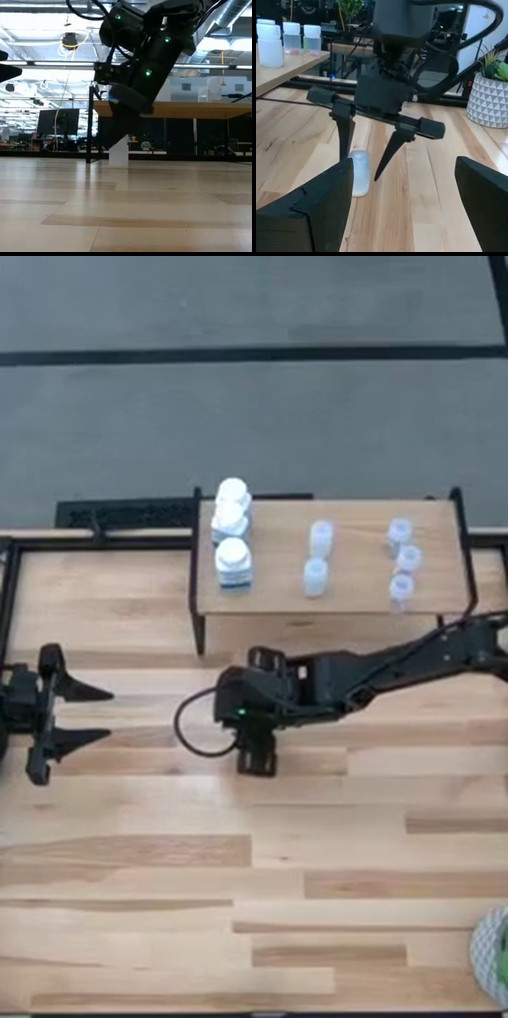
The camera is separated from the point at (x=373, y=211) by 12 inches.
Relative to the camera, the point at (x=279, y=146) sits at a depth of 17 inches.
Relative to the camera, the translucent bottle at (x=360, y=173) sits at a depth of 12 inches.
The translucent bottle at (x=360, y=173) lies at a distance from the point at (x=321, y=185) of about 9 inches.
